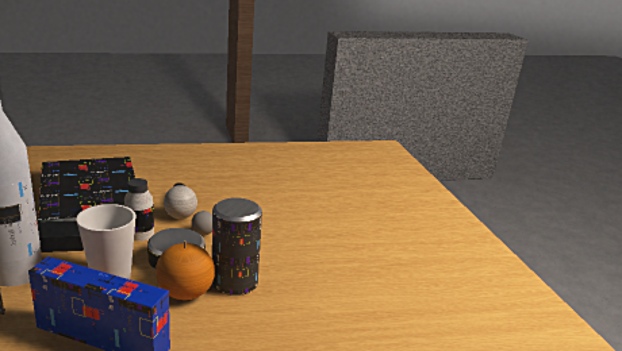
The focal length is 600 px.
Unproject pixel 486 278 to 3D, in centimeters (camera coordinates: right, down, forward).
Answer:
(25.6, 15.5, 92.0)

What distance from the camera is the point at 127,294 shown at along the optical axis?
64.9 cm

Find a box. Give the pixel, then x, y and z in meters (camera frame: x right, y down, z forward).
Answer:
(102, 309), at (-0.239, 0.153, 0.658)

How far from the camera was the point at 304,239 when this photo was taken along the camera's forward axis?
97.9cm

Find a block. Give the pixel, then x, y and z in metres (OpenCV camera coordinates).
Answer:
(60, 236), at (-0.375, 0.091, 0.863)

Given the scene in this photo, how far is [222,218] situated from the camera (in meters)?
0.768

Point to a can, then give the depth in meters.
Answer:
(235, 246), 0.779 meters

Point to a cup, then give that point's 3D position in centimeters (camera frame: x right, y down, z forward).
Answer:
[108, 243], at (-26.6, 8.9, 76.7)

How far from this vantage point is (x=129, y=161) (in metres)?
1.146

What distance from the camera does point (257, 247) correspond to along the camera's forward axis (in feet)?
2.633

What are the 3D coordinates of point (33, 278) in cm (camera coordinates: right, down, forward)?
(-32.9, 12.1, 67.6)

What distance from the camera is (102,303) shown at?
0.654m

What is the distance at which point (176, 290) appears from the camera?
2.492 feet

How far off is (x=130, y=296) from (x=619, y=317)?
192.8 centimetres

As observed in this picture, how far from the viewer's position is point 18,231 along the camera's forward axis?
758 millimetres
